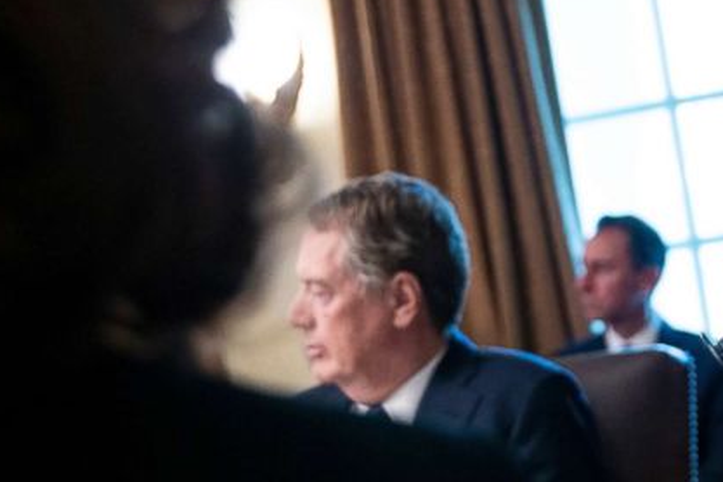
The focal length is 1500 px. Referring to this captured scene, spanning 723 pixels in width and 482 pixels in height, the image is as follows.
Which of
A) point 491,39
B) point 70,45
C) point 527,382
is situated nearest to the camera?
point 70,45

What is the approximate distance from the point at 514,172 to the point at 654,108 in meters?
0.65

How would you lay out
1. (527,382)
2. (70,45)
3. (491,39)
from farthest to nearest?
(491,39)
(527,382)
(70,45)

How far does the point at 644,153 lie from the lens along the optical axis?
522 centimetres

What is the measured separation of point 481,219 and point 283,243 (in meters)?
4.18

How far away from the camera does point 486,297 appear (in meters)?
4.90

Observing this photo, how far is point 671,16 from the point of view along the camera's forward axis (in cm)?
518

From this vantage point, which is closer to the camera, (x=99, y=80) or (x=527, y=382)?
(x=99, y=80)

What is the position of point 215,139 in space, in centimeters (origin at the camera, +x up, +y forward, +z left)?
(4, 68, 6)

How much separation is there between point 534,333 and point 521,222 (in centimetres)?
36

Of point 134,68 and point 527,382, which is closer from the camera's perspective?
point 134,68

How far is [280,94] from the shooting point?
144 cm

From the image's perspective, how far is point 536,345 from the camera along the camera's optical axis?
4.87 metres

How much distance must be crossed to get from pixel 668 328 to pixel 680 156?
2.94ft

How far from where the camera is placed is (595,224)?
5.14 m

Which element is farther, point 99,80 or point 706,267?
point 706,267

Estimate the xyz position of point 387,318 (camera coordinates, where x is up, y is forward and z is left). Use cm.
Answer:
(-14, 282, -5)

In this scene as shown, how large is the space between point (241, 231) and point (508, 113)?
4254 millimetres

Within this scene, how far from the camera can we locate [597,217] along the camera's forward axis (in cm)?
520

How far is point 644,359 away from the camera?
8.27 feet

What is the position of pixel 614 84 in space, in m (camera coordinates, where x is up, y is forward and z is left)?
(0.55, 5.23, -0.88)

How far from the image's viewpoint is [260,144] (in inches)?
28.6

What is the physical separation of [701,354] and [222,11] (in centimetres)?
370
